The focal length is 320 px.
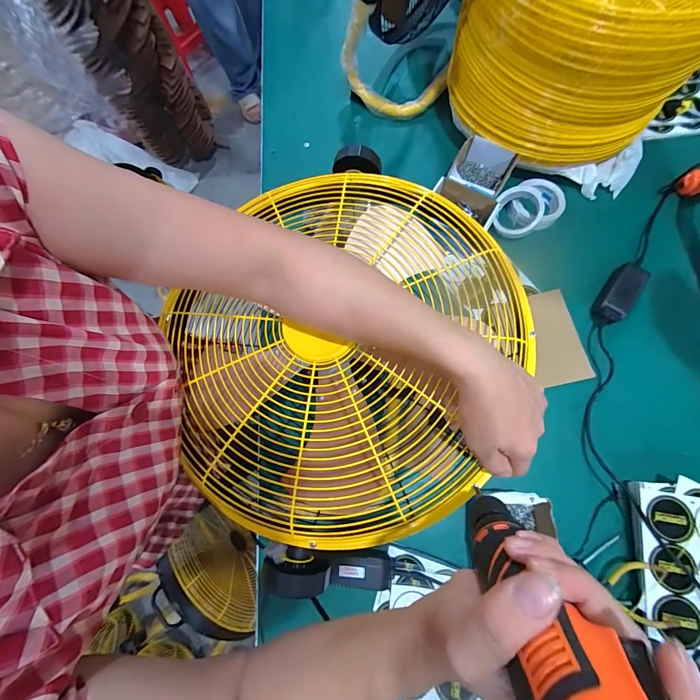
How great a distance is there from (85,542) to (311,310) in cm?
23.0

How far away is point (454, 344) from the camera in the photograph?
0.262 m

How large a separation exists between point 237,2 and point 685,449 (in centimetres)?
224.9

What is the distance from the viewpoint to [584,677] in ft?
0.390

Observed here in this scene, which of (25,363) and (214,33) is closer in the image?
(25,363)

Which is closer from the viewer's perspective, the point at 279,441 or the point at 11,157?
the point at 11,157

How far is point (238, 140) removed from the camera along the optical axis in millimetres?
1746

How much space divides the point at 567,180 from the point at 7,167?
880mm

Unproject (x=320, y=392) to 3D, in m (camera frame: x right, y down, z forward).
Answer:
(-0.035, 0.050, 0.380)

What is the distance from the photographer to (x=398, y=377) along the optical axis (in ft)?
1.047

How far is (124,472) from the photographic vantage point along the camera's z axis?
25.2 centimetres

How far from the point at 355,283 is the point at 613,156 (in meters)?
0.767

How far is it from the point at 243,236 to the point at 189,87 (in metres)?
1.698

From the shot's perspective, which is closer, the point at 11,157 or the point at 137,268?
the point at 11,157

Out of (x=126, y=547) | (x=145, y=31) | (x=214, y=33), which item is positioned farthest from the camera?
(x=214, y=33)

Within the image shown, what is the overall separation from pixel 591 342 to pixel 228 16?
1.907 m

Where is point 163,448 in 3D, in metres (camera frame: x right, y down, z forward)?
(-0.161, 0.085, 0.280)

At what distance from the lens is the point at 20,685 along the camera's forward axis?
16.6cm

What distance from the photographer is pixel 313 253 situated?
288mm

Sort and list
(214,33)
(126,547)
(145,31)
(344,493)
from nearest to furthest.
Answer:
(126,547), (344,493), (145,31), (214,33)

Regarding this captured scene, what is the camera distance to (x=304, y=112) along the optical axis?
0.826m

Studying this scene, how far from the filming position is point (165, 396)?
29.0cm

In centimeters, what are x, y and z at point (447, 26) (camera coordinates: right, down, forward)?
(25.5, -84.6, 84.8)
